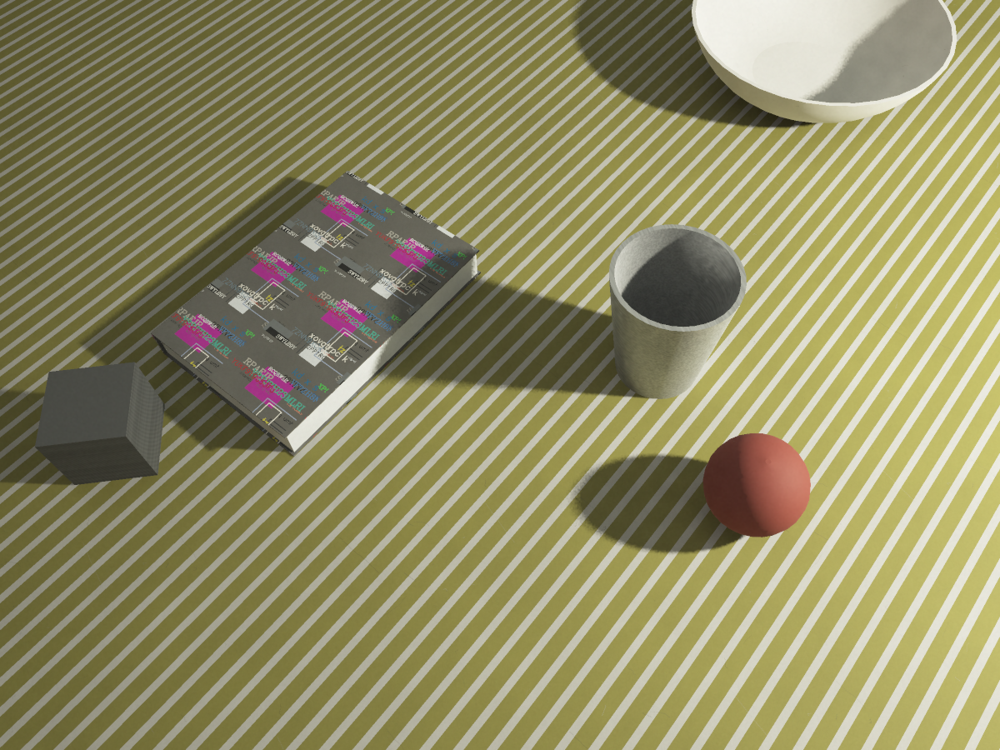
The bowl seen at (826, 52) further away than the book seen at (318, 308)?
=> Yes.
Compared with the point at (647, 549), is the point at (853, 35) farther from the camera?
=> Yes.
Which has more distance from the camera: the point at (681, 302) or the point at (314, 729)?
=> The point at (681, 302).
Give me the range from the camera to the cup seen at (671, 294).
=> 21.1 inches.
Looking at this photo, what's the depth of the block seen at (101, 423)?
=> 19.0 inches.
